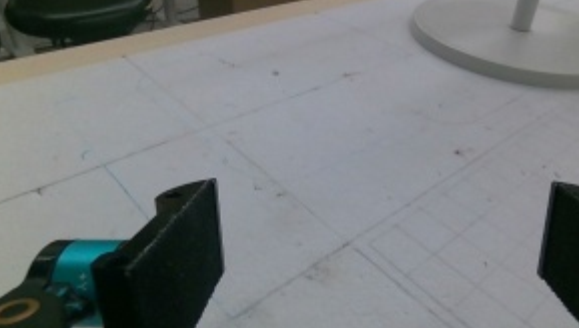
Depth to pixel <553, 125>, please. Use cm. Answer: 29.5 centimeters.
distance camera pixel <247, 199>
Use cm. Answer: 22.8 centimeters.
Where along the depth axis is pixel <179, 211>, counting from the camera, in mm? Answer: Roughly 87 millimeters.
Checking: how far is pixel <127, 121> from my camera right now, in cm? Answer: Around 28.9 centimeters.
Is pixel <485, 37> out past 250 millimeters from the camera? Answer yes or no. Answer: yes
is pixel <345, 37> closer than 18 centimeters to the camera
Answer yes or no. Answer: no
